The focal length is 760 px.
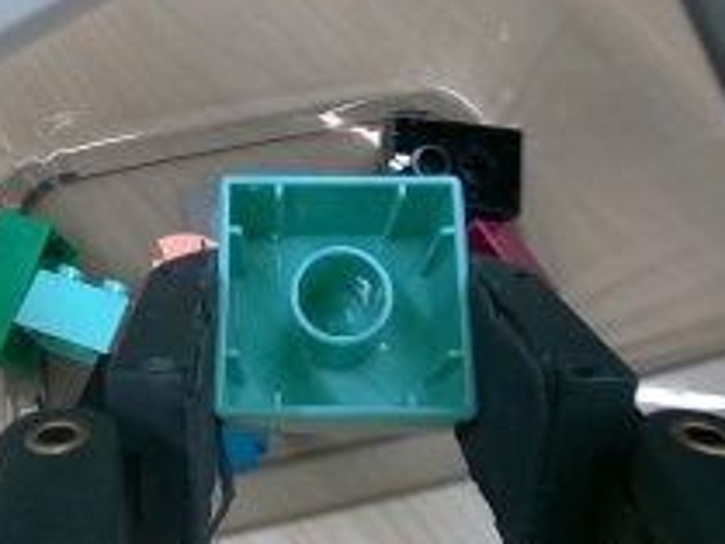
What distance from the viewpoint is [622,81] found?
22.8 cm

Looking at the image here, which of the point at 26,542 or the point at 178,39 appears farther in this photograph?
the point at 178,39

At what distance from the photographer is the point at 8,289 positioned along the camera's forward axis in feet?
0.734

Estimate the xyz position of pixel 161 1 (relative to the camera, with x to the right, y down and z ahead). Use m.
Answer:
(-0.083, -0.112, 0.301)

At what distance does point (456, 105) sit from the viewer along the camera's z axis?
0.991ft

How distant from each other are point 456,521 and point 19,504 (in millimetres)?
216

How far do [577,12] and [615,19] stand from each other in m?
0.017

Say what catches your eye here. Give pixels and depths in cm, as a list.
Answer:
- teal brick (341, 299): 10.2 cm

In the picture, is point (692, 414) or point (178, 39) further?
point (178, 39)

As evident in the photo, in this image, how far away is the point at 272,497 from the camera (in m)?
0.127

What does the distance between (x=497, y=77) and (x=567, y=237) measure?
0.065m

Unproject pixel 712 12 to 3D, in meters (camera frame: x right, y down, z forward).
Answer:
(0.084, -0.064, 0.193)

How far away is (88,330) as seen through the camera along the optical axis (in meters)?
0.222

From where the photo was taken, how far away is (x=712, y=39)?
194 mm

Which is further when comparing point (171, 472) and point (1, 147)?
point (1, 147)

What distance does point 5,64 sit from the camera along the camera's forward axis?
11.17 inches

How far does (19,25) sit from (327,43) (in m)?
0.122

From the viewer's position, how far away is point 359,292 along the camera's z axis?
99 millimetres
